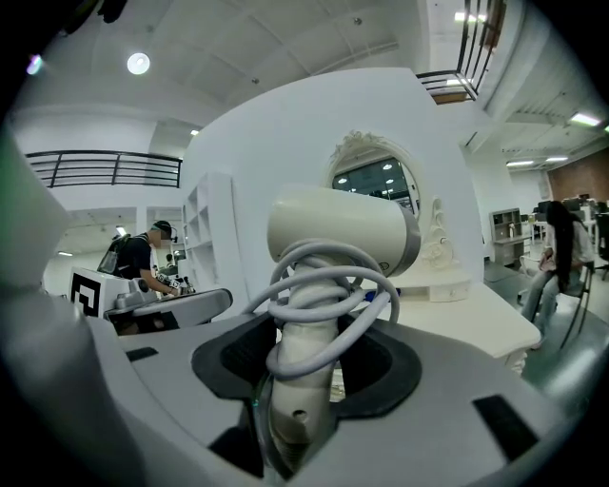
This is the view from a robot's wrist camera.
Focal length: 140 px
Can you tell me which is farther away, pixel x=417, y=282 or the cream plastic hair dryer seen at x=333, y=228?
pixel x=417, y=282
For this image, determine the depth of pixel x=213, y=177.
1153 mm
Pixel x=208, y=150 is how far from the camera?
1652 mm
What's the distance to pixel x=249, y=209 from the camera position?
1185 mm
